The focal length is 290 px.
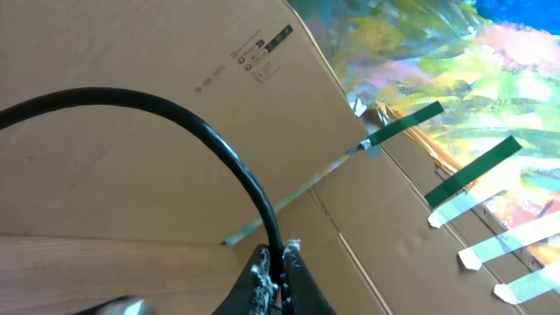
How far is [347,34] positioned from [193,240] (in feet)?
3.619

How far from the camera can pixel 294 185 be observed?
1084 millimetres

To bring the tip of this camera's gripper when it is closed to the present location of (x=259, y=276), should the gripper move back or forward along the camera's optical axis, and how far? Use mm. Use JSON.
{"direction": "back", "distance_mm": 25}

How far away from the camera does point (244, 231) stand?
4.001ft

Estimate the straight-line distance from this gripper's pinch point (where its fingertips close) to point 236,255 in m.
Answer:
1.209

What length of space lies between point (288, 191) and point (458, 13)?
93.7 cm

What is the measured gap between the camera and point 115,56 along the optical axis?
0.449m

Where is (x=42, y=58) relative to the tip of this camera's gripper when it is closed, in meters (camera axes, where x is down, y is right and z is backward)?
(-0.177, -0.342, -0.309)

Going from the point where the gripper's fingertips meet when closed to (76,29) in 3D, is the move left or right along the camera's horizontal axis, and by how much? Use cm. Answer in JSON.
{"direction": "left", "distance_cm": 28.8}

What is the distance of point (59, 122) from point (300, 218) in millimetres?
850

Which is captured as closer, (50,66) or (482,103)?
(50,66)

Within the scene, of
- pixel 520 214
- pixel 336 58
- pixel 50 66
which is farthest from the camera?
pixel 336 58

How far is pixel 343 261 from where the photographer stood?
1.008 m

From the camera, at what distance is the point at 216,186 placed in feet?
2.820

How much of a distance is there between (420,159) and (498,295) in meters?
0.441

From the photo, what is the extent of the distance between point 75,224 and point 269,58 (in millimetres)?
613

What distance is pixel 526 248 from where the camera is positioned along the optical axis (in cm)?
78.3

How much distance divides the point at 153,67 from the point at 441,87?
959 millimetres

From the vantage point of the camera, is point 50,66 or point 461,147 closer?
point 50,66

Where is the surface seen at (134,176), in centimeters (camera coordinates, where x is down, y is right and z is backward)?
(4.3, -34.5, -66.6)

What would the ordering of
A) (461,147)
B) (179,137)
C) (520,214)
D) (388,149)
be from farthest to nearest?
(388,149) > (461,147) > (520,214) > (179,137)

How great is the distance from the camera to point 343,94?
0.796 meters

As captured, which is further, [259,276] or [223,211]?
[223,211]

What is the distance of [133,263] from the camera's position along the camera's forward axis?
0.803 meters

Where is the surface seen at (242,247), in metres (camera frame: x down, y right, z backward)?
(0.383, -0.164, -1.222)

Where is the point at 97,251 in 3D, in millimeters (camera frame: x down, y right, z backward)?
(247, -484, -743)

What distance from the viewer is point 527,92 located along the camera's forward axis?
884mm
